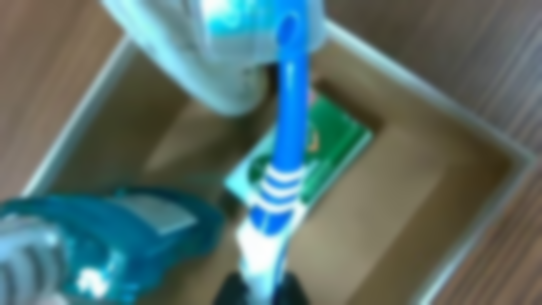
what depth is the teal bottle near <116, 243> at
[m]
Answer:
0.156 meters
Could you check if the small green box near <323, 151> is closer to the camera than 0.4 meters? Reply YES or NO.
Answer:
YES
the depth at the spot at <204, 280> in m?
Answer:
0.277 meters
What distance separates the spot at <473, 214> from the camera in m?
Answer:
0.162 meters
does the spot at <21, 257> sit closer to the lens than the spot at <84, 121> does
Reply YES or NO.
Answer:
YES
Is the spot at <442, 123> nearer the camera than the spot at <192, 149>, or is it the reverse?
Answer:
the spot at <442, 123>
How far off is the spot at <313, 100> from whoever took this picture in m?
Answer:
0.248 meters
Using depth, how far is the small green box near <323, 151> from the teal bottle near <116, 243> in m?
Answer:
0.136 meters
